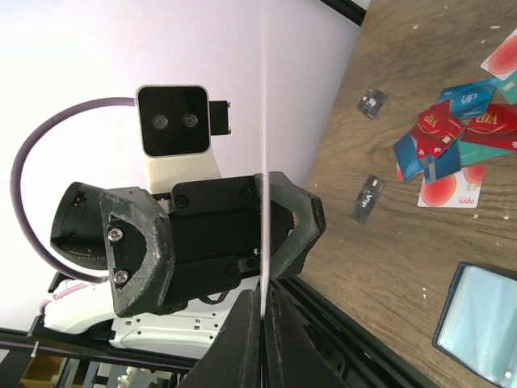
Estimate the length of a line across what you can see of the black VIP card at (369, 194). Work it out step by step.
True size ≈ 8.4 cm
Opposite edges: (356, 220), (378, 178)
Size in the image = √((378 − 356)² + (220 − 178)²) = 47 px
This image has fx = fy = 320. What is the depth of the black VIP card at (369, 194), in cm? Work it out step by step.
Distance = focal length × true size / size in the image = 320 × 8.4 / 47 = 57.2 cm
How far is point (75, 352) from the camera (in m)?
0.554
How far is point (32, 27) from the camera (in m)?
0.637
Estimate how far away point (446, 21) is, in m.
0.523
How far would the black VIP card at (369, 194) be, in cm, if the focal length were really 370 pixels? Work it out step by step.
Distance = focal length × true size / size in the image = 370 × 8.4 / 47 = 66.1 cm
